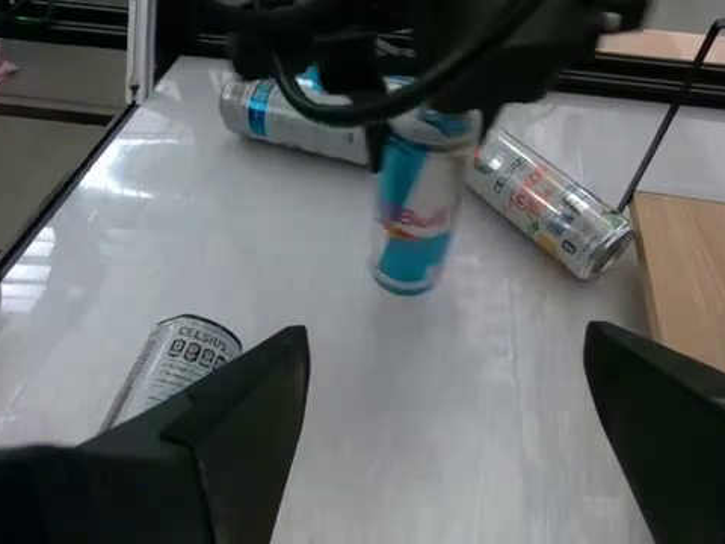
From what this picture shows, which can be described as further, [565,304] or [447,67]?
[565,304]

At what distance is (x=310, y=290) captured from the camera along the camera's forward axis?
1.246ft

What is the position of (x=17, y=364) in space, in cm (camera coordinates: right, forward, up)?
(-23.2, 34.6, -6.3)

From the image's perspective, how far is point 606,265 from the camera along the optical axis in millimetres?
365

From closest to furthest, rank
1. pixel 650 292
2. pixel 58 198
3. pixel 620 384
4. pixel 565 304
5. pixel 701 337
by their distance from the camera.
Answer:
pixel 620 384
pixel 701 337
pixel 650 292
pixel 565 304
pixel 58 198

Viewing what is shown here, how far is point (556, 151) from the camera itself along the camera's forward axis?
0.482 meters

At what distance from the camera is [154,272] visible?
0.394 m

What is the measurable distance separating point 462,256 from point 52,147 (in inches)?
74.51

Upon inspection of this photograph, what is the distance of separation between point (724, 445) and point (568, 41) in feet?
0.435

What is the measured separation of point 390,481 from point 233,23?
249 mm

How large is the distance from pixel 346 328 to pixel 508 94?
221 mm

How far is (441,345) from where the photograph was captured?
346 millimetres

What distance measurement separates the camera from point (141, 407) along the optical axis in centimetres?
26.4

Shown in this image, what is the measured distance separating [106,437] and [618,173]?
499 millimetres

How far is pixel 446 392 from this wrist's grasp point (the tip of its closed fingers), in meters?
0.228

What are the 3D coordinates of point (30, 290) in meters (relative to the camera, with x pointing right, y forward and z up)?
(-0.249, 0.386, -0.014)

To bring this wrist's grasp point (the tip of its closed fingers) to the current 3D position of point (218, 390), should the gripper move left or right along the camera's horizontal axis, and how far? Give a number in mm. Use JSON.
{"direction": "left", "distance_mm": 41}

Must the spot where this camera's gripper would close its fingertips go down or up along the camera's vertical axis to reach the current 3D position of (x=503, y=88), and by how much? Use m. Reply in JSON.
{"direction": "up", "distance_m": 0.083}

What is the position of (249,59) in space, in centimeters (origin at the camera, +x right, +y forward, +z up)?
(-4.2, 18.8, 8.1)

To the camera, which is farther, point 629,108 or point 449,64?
point 629,108

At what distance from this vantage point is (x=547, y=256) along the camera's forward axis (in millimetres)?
395

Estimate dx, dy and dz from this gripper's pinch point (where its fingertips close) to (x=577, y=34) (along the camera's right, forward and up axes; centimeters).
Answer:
(5.0, 4.1, 9.3)

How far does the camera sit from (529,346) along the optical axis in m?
0.343

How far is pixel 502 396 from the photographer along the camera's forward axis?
0.320 m

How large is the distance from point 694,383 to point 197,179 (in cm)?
45.3

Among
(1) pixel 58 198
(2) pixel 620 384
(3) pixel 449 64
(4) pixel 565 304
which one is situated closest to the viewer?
(2) pixel 620 384

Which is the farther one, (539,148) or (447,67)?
(539,148)
